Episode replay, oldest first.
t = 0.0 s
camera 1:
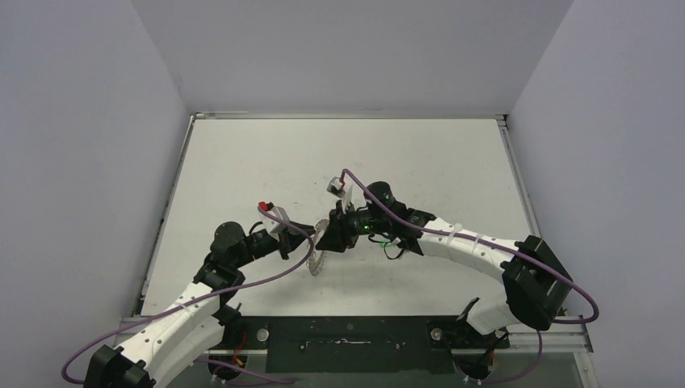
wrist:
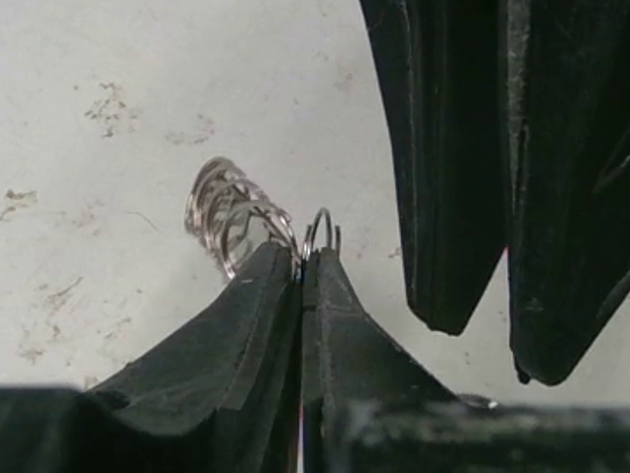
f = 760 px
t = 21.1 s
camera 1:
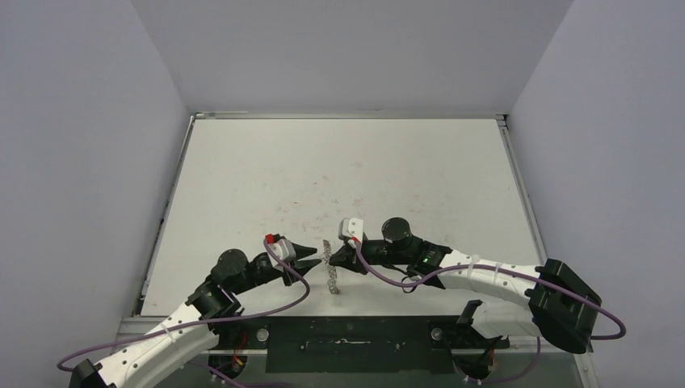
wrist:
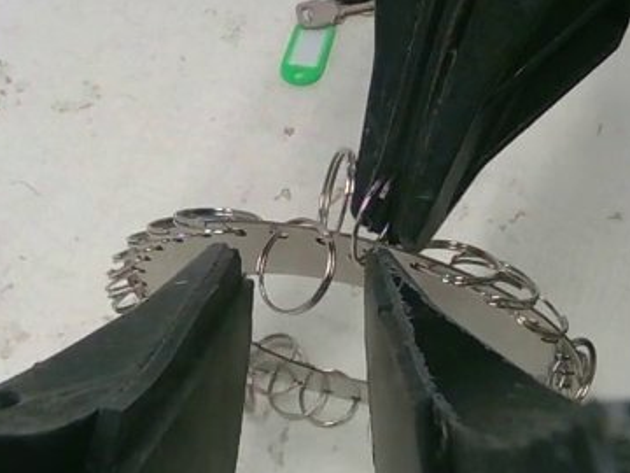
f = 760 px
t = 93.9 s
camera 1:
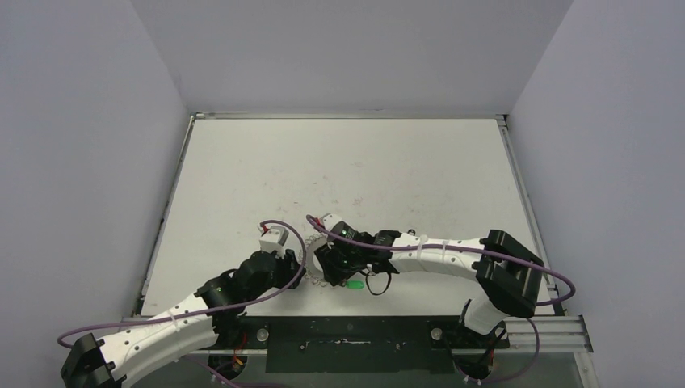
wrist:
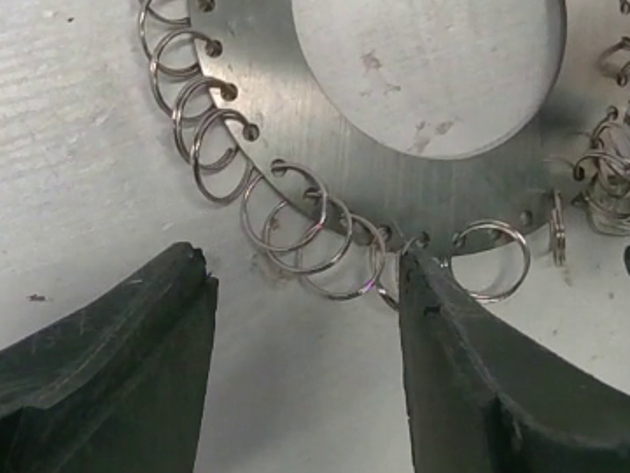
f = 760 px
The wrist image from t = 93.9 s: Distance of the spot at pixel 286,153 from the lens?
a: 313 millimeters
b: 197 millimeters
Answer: b
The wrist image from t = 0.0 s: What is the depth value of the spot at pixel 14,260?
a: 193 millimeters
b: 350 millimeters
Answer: b
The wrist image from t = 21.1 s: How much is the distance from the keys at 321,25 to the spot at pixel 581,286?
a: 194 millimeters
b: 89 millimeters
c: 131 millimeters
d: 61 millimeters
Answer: a
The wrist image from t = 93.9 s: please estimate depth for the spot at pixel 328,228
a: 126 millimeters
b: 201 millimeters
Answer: b
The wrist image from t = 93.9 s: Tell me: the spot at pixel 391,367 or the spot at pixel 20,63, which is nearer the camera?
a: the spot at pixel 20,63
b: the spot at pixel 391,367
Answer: a
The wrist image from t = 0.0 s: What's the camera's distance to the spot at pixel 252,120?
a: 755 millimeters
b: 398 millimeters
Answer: b
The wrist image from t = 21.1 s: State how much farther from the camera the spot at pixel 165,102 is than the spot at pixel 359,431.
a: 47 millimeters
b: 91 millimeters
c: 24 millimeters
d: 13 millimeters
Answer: b
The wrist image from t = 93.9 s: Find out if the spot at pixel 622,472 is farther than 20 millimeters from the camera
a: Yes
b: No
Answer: a
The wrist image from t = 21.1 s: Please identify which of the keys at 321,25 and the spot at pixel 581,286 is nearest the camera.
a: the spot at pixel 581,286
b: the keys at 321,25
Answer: a
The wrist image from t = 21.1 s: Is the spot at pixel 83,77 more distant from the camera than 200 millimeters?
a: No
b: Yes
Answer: b
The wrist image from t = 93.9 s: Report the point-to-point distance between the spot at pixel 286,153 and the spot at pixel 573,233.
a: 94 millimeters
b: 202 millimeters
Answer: a
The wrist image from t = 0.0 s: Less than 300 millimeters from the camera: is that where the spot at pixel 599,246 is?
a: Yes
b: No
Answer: a
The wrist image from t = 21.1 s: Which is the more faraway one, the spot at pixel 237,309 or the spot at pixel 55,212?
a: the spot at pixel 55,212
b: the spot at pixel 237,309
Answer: a
